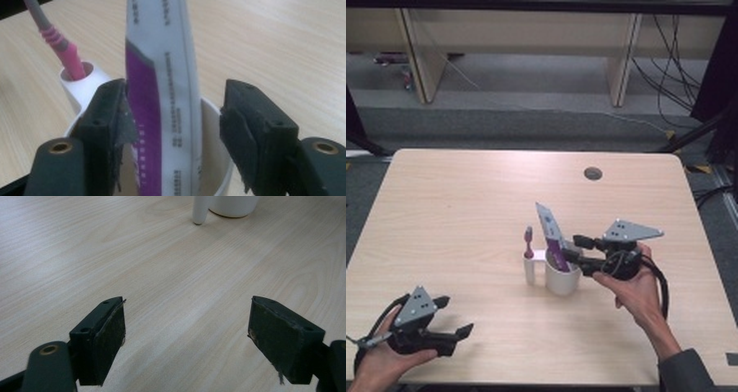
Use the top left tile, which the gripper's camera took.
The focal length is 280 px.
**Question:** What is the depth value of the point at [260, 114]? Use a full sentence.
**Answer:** The distance from the camera to the point at [260, 114] is 77 mm.

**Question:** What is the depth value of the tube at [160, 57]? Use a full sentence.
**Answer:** The distance from the camera to the tube at [160, 57] is 118 mm.

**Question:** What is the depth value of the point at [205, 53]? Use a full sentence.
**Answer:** The distance from the camera to the point at [205, 53] is 330 mm.

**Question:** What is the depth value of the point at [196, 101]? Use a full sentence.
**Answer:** The distance from the camera to the point at [196, 101] is 114 mm.

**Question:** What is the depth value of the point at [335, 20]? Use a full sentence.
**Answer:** The distance from the camera to the point at [335, 20] is 360 mm.

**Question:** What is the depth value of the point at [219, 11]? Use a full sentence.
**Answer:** The distance from the camera to the point at [219, 11] is 402 mm.

